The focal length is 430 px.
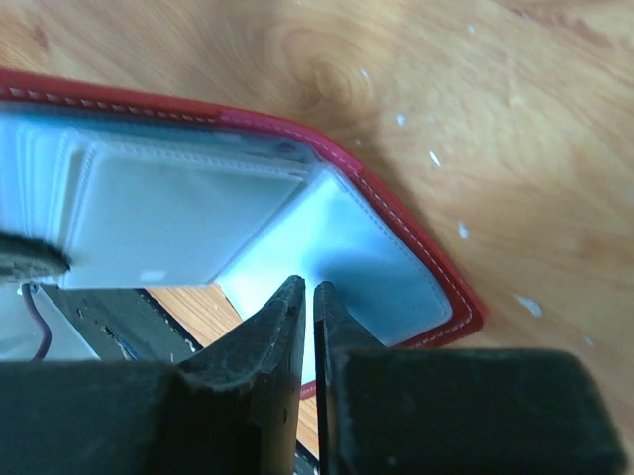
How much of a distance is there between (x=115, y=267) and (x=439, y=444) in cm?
13.9

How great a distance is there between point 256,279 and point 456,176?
0.287ft

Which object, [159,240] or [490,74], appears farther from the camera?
[159,240]

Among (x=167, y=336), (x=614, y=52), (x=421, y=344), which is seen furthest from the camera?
(x=167, y=336)

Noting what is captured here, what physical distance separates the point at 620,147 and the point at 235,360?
0.291 ft

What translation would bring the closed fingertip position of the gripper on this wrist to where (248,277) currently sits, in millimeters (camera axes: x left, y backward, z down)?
(25, -19, -1)

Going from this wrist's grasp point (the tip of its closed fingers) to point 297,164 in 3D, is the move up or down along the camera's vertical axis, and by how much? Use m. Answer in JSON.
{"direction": "up", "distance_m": 0.037}

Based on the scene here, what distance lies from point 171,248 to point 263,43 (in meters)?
0.07

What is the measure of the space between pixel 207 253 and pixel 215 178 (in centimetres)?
4.6

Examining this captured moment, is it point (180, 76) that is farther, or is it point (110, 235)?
point (180, 76)

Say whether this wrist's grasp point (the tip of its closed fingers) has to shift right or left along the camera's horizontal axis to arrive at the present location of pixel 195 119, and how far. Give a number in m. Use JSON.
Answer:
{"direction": "left", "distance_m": 0.026}

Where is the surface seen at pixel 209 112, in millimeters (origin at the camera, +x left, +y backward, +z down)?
(26, -102, -30)

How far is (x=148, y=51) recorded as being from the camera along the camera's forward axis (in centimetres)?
17.9

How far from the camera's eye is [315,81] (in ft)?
0.43

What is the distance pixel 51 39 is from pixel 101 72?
0.05 meters

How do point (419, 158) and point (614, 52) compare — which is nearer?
point (614, 52)

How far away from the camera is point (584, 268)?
0.325 feet

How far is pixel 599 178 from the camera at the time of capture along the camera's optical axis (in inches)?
3.58

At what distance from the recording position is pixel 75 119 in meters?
0.09

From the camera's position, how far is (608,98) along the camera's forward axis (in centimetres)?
8.5

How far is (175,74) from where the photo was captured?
0.17 metres

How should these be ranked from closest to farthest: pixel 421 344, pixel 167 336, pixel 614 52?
pixel 614 52
pixel 421 344
pixel 167 336

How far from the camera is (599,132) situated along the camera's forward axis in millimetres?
88

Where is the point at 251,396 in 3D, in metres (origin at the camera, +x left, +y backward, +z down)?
(0.009, -0.061, 0.023)

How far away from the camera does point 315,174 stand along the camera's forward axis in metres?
0.12

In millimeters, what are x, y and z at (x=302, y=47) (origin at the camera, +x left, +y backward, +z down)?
(4, -129, -58)

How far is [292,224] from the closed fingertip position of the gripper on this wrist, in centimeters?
2.4
